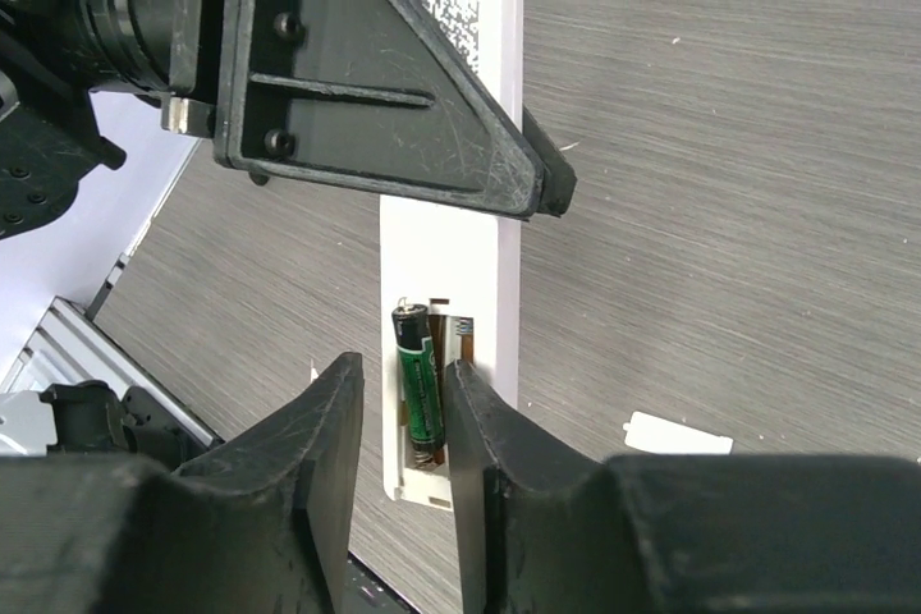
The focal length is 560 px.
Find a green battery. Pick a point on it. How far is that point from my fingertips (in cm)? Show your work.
Where the fingertips would meet: pixel (402, 371), depth ≈ 14.9 cm
Green battery: pixel (412, 314), depth ≈ 14.9 cm
Forward = object depth - fingertip depth = 14.9 - 14.9 = 0.0 cm
Right of the fingertips ≈ 0.3 cm
Down from the fingertips ≈ -1.5 cm
Distance = √(forward² + right² + down²) = √(0.0² + 0.3² + (-1.5)²) = 1.5 cm
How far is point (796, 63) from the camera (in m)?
0.404
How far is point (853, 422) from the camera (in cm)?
32.9
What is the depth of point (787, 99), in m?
0.399
